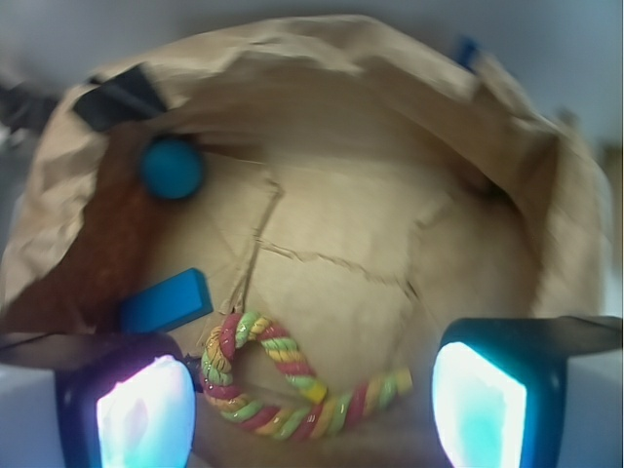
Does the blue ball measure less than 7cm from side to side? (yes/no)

Yes.

